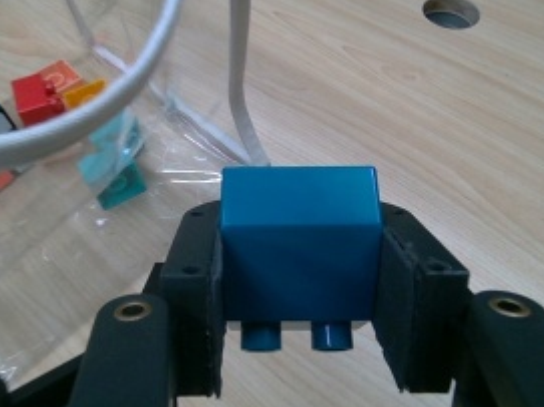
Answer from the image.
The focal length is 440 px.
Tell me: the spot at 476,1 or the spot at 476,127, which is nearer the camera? The spot at 476,127.
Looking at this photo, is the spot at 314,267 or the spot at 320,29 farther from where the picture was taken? It's the spot at 320,29.
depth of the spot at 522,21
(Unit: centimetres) Depth: 38.6 cm.
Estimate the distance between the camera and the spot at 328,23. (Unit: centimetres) Around 38.3 cm.
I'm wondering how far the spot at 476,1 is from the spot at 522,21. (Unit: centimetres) They're about 4.4 cm apart.
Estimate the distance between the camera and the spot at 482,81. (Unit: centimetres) The depth is 34.5 cm.
